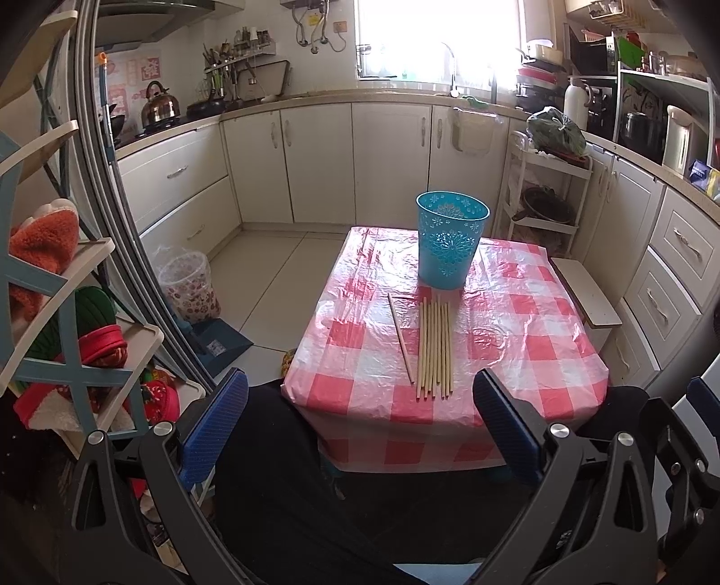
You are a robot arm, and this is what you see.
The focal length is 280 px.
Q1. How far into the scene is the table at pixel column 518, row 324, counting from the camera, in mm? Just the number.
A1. 436

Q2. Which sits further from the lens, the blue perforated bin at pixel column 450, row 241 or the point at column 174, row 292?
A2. point at column 174, row 292

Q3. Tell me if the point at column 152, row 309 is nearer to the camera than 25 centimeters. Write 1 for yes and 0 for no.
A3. 0

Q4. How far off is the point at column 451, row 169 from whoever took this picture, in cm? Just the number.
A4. 117.6

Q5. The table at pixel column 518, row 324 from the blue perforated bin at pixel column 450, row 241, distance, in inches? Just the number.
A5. 7.7

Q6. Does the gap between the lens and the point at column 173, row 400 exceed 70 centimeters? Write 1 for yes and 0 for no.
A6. 0

